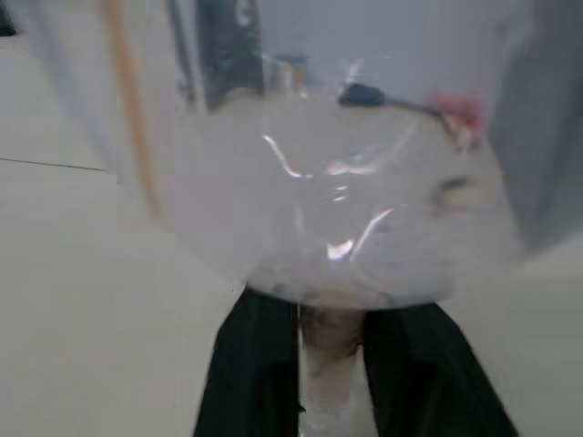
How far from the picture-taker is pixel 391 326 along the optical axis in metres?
0.068

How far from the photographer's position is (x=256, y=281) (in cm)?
7.1

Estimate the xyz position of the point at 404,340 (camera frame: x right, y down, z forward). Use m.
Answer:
(0.021, 0.022, 0.065)

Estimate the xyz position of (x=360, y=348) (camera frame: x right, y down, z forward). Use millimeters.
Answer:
(17, 29, 81)

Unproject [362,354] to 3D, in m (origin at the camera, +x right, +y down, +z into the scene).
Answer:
(0.017, 0.030, 0.080)

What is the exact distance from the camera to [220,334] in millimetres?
66

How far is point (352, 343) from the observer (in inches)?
3.10

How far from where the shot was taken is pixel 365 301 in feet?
0.220

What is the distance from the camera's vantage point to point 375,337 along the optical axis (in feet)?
0.239

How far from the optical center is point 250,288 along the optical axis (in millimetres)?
69

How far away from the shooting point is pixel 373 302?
67 mm

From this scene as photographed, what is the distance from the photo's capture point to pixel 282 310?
0.065 meters
